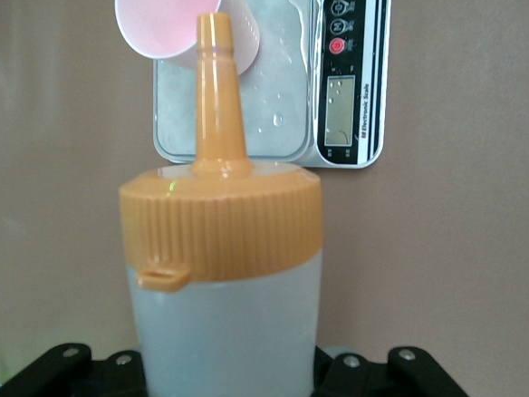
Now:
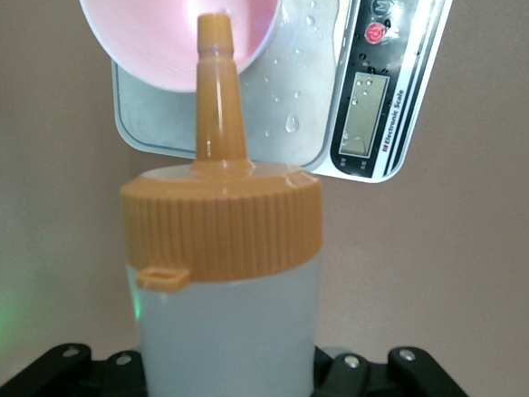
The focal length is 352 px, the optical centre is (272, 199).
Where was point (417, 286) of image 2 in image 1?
[436, 289]
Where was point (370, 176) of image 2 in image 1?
[355, 162]
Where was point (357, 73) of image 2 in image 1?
[328, 77]
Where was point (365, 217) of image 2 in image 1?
[366, 213]
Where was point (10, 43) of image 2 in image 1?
[98, 108]
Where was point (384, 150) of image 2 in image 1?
[363, 136]
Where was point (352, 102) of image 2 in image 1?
[329, 101]
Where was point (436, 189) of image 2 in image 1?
[428, 176]
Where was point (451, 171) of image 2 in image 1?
[438, 156]
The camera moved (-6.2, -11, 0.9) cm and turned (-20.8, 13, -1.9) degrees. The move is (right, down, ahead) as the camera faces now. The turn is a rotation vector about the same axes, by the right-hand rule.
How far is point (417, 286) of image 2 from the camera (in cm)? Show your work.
Match in image 1: (436, 289)
Lens distortion: small
Corrected for the turn = (436, 289) rotated by (20.8, -13, 1.9) degrees = (343, 161)
Parallax in y = 161 - 286 = -125 px
Pixels from centre = 161 - 199 = -38 px
Depth = (focal length * move down - pixels from centre * move ahead) / parallax = (352 * (-11) - (-38) * 0.9) / (-125) = (-3872 - (-34.2)) / (-125) = -3837.8 / (-125) = 30.7 cm
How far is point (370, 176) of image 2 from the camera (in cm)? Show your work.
Match in image 1: (355, 162)
Lens distortion: small
Corrected for the turn = (355, 162) rotated by (20.8, -13, 1.9) degrees = (281, 26)
Parallax in y = 26 - 176 = -150 px
Pixels from centre = 26 - 199 = -173 px
Depth = (focal length * move down - pixels from centre * move ahead) / parallax = (352 * (-11) - (-173) * 0.9) / (-150) = (-3872 - (-155.7)) / (-150) = -3716.3 / (-150) = 24.8 cm
